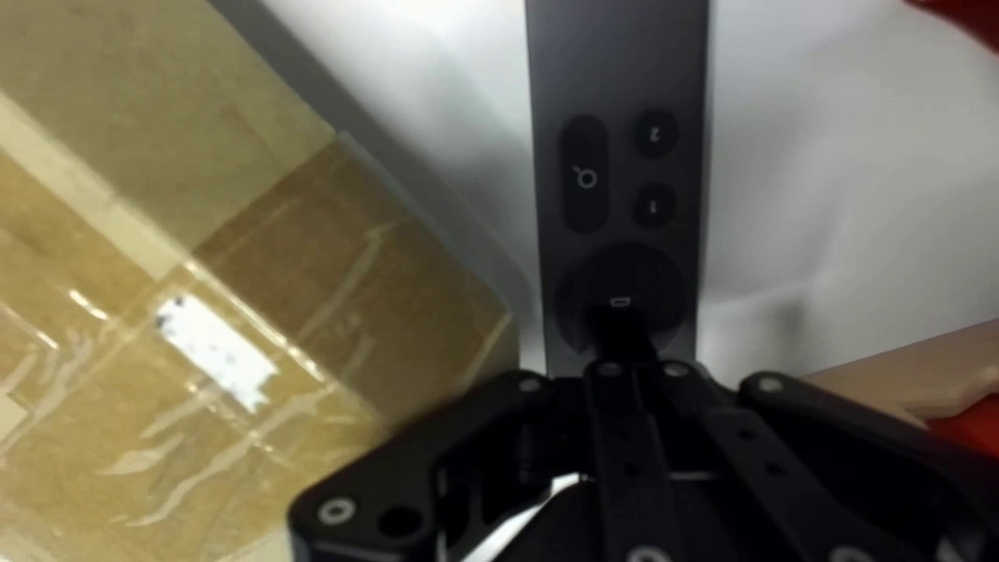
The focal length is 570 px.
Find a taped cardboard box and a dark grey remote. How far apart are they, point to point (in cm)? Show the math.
Taped cardboard box: at (189, 197), depth ~ 9.4 cm
Dark grey remote: at (619, 49), depth ~ 14.8 cm
Offset in the image plane ~ 9.4 cm
Depth offset = 14.8 - 9.4 = 5.4 cm
Straight-line distance = sqrt(offset in the image plane**2 + depth offset**2) = sqrt(9.4**2 + 5.4**2) = 10.8 cm
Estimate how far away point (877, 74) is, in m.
0.156
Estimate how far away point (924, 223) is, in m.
0.171
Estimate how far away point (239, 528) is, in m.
0.124
